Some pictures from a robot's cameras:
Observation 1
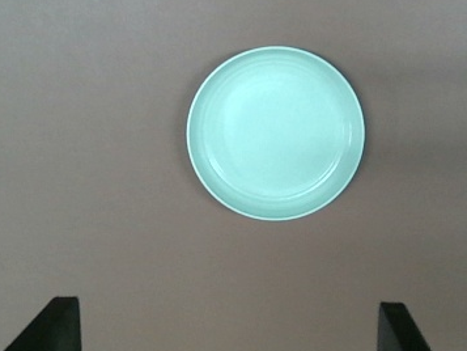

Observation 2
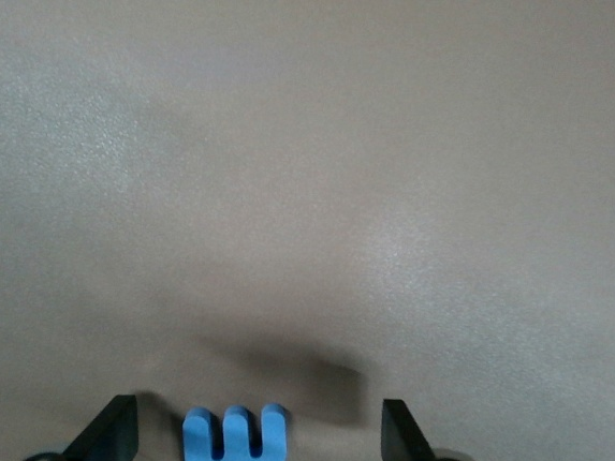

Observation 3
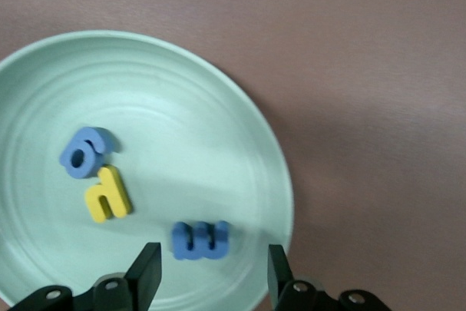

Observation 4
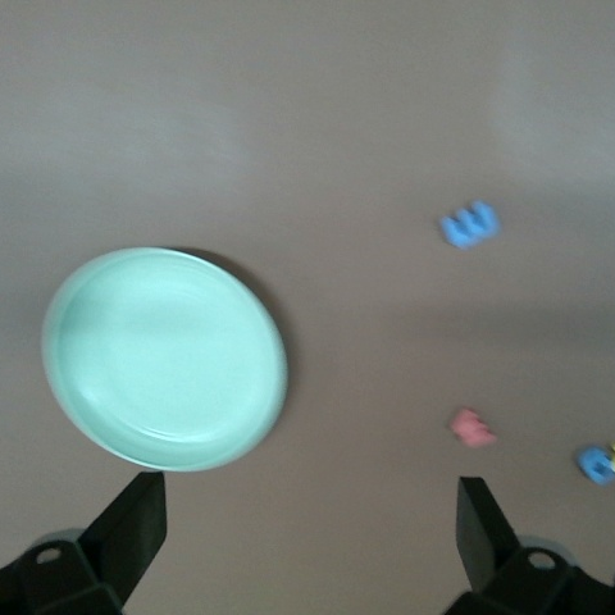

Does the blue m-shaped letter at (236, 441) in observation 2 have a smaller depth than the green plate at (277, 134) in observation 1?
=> Yes.
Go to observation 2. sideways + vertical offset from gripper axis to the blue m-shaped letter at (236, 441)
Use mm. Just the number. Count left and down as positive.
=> [+8, +0]
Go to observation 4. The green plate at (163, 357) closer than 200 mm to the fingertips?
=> No.
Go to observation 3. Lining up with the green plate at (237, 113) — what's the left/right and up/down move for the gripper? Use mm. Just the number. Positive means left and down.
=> [-13, -85]
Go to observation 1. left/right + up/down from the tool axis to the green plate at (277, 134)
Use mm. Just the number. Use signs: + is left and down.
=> [-28, -26]
